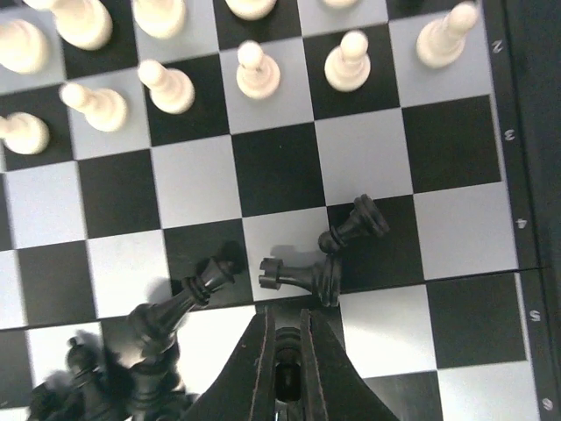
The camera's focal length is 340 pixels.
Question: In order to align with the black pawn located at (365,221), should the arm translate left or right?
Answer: Right

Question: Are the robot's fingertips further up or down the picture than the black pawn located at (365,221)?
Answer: Down

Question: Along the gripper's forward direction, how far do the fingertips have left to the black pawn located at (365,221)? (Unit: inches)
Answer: Around 1.2 inches

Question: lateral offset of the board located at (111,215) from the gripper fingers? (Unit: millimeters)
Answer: Left 68 millimeters

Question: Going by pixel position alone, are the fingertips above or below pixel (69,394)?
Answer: Above

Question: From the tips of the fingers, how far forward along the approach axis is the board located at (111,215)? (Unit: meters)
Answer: Around 0.046 meters

